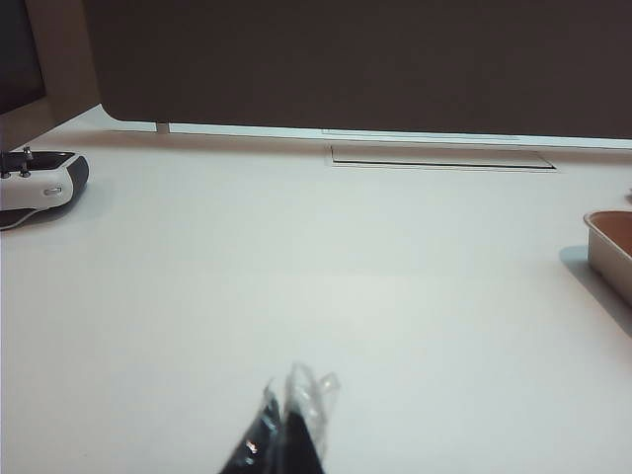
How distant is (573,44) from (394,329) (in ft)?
2.203

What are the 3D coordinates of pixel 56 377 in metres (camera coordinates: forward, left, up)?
(0.307, 0.183, -0.095)

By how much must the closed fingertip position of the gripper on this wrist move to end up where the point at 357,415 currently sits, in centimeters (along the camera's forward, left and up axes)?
(19.5, -3.1, -7.6)

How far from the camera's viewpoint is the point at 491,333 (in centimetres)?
36.8

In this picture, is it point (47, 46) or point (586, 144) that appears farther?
point (47, 46)

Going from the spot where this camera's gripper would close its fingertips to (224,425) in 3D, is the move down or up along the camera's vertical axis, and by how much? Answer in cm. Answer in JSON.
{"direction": "down", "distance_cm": 7.8}

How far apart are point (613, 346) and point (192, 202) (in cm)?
47.0

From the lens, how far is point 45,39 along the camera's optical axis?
6.206 ft

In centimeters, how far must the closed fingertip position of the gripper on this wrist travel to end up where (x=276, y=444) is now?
22.1

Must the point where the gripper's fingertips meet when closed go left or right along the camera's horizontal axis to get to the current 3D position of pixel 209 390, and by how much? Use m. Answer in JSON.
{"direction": "left", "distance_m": 0.068}

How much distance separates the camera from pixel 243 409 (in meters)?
0.291

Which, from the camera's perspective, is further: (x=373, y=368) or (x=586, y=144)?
(x=586, y=144)

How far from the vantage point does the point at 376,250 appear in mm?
482

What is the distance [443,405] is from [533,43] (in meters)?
0.694

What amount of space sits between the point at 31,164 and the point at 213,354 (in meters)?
0.349

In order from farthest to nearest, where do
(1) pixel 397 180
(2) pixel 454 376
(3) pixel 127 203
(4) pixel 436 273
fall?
(1) pixel 397 180
(3) pixel 127 203
(4) pixel 436 273
(2) pixel 454 376

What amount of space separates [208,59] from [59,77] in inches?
64.04

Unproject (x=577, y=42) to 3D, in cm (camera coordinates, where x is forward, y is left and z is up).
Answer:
(76.1, -42.8, 33.1)

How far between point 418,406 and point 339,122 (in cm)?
62.9

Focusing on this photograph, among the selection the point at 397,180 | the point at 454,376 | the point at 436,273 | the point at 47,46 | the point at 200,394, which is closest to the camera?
the point at 200,394

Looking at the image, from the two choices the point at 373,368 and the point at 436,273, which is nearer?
the point at 373,368

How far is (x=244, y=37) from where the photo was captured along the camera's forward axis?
75.5 centimetres

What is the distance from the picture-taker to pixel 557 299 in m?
0.414

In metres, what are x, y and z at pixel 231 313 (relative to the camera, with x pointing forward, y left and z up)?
(0.376, 0.078, -0.063)

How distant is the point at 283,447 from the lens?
0.294 metres

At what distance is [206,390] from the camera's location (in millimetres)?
303

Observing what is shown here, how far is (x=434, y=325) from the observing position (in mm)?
374
